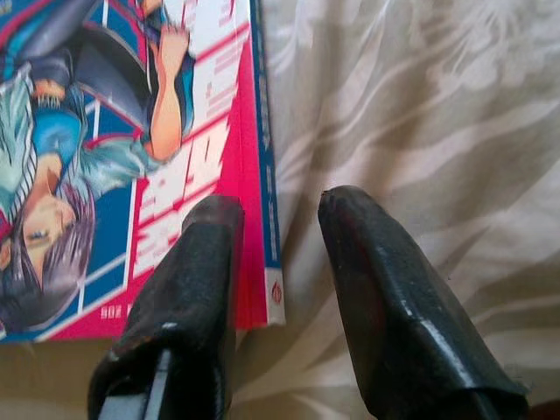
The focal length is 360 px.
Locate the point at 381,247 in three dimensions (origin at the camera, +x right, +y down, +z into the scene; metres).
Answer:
(0.020, 0.008, 0.067)

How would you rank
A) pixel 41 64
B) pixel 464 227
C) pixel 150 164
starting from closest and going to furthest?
1. pixel 464 227
2. pixel 150 164
3. pixel 41 64

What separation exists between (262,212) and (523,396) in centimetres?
7.8

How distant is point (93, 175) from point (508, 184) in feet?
0.472

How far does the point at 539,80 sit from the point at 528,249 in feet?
0.173

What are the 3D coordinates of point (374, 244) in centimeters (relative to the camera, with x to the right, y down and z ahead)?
(1.9, 0.8, 6.9)

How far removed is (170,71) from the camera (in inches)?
5.51

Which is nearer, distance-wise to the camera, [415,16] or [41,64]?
[415,16]

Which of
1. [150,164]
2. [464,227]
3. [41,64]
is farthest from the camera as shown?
[41,64]

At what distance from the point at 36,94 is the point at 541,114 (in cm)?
19.5

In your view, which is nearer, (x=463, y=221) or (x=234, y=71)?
(x=463, y=221)

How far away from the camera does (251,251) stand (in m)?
0.109

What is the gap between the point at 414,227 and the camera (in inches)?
4.30

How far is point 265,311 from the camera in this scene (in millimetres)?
103

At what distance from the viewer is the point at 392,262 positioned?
0.063m

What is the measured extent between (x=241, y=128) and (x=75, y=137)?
7.3 centimetres

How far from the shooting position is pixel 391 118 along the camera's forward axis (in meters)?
0.118

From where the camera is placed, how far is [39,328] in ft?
0.402

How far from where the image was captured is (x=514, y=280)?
10.2 centimetres

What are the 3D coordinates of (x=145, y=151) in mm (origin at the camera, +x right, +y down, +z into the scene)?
(-49, -20, 132)

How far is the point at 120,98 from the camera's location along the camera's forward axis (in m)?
0.143

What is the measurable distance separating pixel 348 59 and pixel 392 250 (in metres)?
0.087

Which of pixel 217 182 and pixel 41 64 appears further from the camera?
pixel 41 64
